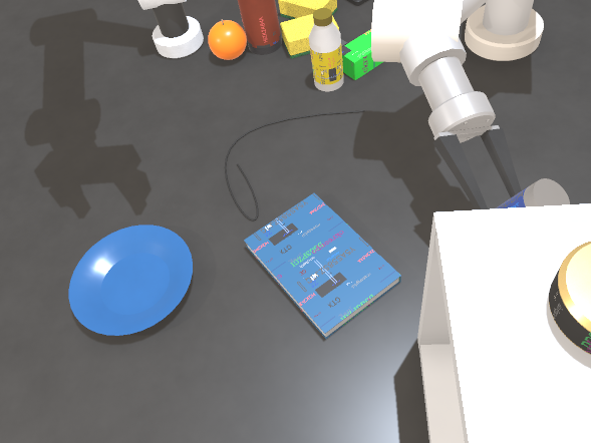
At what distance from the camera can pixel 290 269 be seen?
741mm

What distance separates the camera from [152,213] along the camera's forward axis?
0.852 metres

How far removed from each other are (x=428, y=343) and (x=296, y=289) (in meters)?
0.181

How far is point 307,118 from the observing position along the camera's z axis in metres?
0.930

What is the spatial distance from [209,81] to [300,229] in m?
0.398

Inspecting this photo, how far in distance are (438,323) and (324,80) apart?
0.500m

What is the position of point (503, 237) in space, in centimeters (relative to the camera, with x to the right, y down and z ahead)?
(16.9, 1.3, 44.7)

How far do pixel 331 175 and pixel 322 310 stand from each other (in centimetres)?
23.9

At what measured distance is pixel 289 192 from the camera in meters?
0.841

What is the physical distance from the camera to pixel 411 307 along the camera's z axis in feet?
2.313

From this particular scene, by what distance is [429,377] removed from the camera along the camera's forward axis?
0.633 meters

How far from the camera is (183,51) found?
3.471 ft

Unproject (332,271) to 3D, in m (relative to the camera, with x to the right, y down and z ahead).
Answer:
(0.049, 0.066, 0.730)

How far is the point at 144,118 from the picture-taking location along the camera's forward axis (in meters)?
0.982

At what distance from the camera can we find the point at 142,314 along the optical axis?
74.2 cm

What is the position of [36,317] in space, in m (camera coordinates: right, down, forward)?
(-0.363, 0.134, 0.769)
